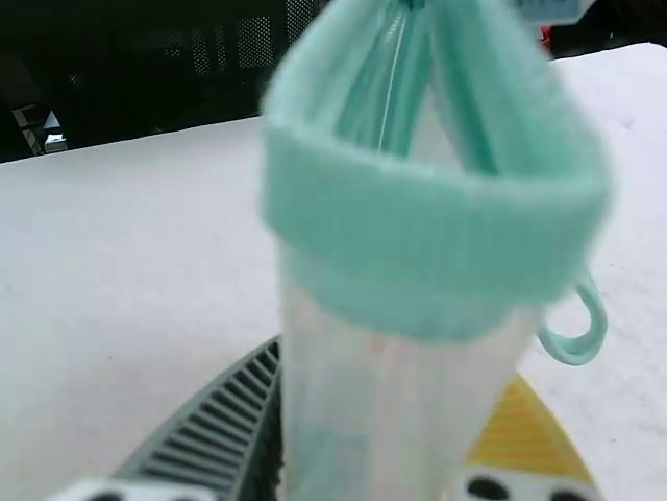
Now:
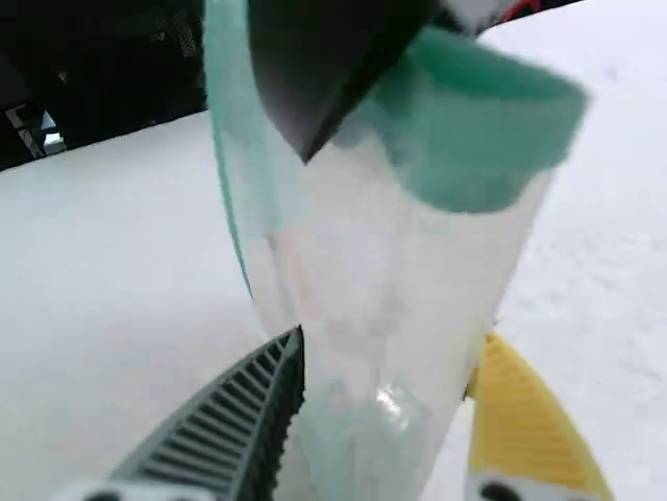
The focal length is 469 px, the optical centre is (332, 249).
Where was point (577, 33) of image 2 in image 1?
[595, 81]
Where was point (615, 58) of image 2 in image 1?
[632, 108]
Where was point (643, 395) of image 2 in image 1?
[660, 457]
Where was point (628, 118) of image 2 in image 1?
[645, 168]
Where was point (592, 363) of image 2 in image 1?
[607, 419]
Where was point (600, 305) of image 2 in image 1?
[616, 356]
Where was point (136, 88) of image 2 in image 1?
[148, 95]
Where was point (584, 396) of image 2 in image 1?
[598, 454]
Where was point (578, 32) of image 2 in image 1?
[596, 80]
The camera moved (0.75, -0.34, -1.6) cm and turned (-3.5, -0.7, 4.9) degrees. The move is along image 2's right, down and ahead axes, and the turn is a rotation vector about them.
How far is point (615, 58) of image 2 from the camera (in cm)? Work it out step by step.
Same point in image 1: (632, 108)
Lens distortion: small
Without the rotation = (632, 108) rotated by (3.5, 0.7, -4.9) degrees = (632, 49)
Parallax in x = 632 − 615 = 17 px
Pixels from centre = 632 − 332 = 300 px
Depth = (focal length × move right − pixels from centre × move ahead) / parallax = (469 × 0.75 − 300 × (-1.6)) / 17 = (351.75 − (-480)) / 17 = 831.75 / 17 = 48.9 cm
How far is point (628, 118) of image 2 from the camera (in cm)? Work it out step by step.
Same point in image 1: (645, 168)
Lens distortion: small
Without the rotation = (645, 168) rotated by (3.5, 0.7, -4.9) degrees = (648, 110)
Parallax in x = 648 − 628 = 20 px
Pixels from centre = 648 − 332 = 316 px
Depth = (focal length × move right − pixels from centre × move ahead) / parallax = (469 × 0.75 − 316 × (-1.6)) / 20 = (351.75 − (-505.6)) / 20 = 857.35 / 20 = 42.9 cm
